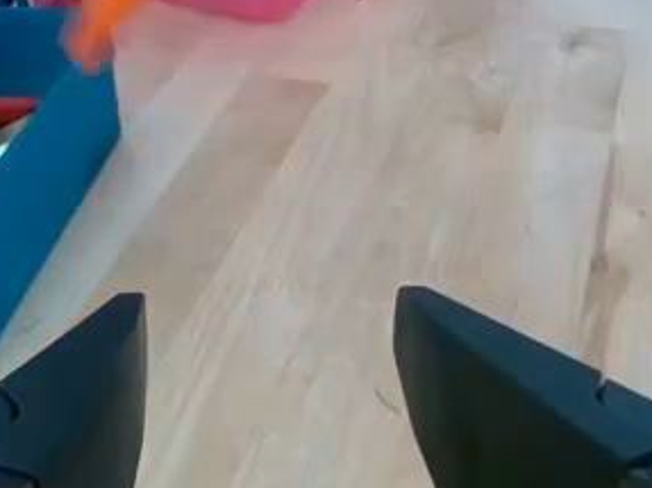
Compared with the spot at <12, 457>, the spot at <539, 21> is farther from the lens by 37.0 cm.
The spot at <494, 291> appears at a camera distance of 29.7 cm.
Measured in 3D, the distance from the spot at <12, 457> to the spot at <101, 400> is 1.6 cm.
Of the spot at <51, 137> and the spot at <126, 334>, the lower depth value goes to the spot at <126, 334>.
